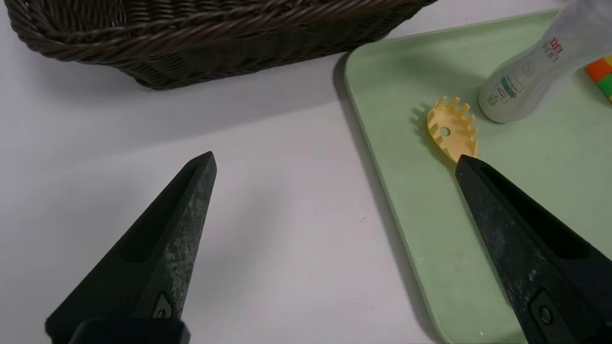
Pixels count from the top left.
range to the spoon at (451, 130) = 28 centimetres
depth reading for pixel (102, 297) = 7 centimetres
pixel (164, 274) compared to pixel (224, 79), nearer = pixel (164, 274)
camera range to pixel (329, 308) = 23 centimetres
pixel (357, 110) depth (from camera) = 28 centimetres
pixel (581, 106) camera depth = 30 centimetres
